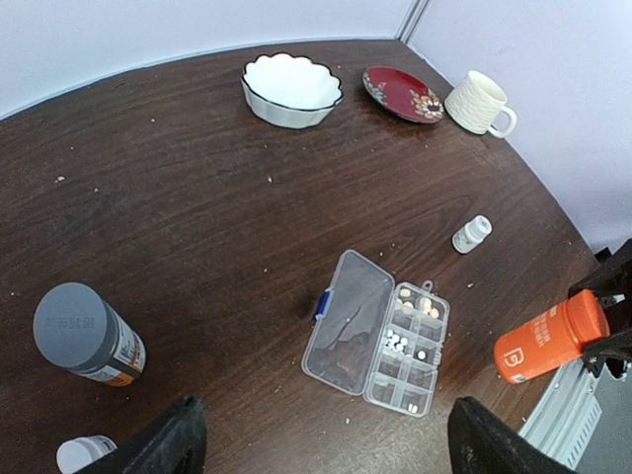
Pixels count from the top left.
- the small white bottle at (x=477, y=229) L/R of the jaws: right
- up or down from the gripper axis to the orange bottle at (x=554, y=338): down
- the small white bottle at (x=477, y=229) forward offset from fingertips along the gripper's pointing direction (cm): 28.2
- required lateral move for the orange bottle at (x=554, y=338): right
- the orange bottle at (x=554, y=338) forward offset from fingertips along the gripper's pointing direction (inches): 4.5
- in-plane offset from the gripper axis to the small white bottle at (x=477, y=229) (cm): 17.7 right / 4.6 down
